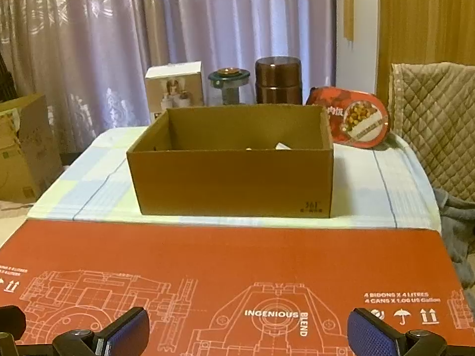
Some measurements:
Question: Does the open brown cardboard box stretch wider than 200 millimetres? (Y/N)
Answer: Y

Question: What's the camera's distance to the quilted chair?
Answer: The distance between the lens and the quilted chair is 807 millimetres.

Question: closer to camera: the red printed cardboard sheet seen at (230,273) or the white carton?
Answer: Of the red printed cardboard sheet and the white carton, nearest the camera position is the red printed cardboard sheet.

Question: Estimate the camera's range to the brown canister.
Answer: The camera sees the brown canister at a depth of 778 millimetres.

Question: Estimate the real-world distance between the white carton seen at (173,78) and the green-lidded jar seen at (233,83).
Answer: The straight-line distance between the white carton and the green-lidded jar is 136 millimetres.

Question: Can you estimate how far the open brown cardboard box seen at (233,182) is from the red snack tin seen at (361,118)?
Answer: The red snack tin and the open brown cardboard box sit about 384 millimetres from each other.

